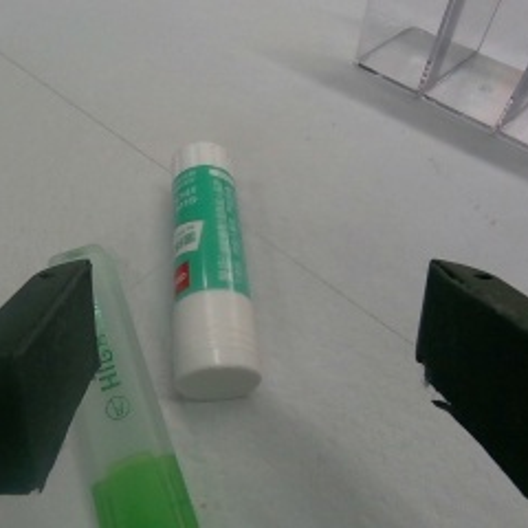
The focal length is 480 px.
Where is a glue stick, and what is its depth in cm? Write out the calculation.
Position in the image: (212, 269)
Edges: (174, 272), (247, 269)
Apparent span = √((247 - 174)² + (272 - 269)²) = 73 px
Real span ≈ 2.4 cm
Depth = focal length · real span / apparent span = 480 · 2.4 / 73 = 15.8 cm
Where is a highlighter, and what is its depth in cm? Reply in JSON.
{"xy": [128, 438], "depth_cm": 13.2}
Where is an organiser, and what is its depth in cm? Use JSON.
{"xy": [509, 75], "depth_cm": 22.2}
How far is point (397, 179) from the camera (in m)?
0.208
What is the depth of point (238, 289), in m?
0.150
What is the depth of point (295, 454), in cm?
14.1
